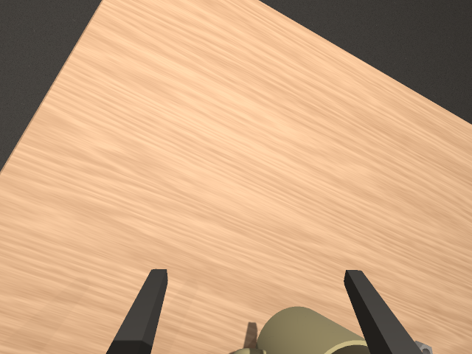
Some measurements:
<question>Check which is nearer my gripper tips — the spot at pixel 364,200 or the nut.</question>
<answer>The spot at pixel 364,200</answer>
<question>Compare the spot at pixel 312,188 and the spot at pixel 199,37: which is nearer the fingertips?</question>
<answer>The spot at pixel 312,188</answer>
